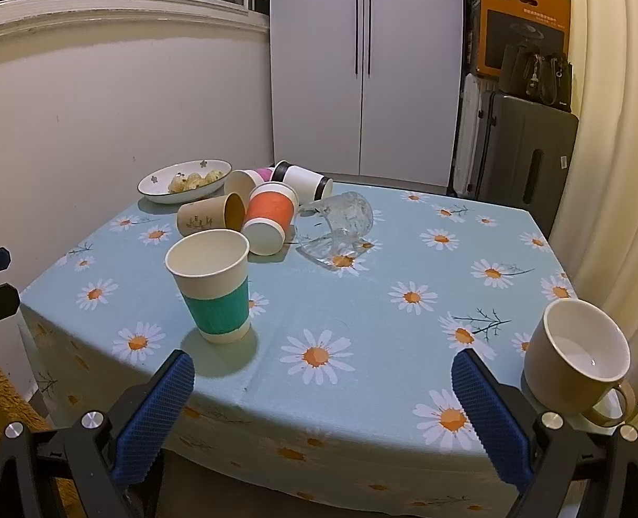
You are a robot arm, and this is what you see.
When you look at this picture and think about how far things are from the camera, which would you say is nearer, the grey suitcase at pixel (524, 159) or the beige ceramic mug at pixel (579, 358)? The beige ceramic mug is closer.
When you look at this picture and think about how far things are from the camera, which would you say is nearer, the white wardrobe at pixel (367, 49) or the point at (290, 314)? The point at (290, 314) is closer.
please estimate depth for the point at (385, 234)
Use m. It's 0.476m away.
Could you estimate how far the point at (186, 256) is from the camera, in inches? Looks like 11.2in.
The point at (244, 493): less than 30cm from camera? No
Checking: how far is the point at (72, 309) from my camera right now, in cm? The point at (72, 309) sits about 32.7cm away.
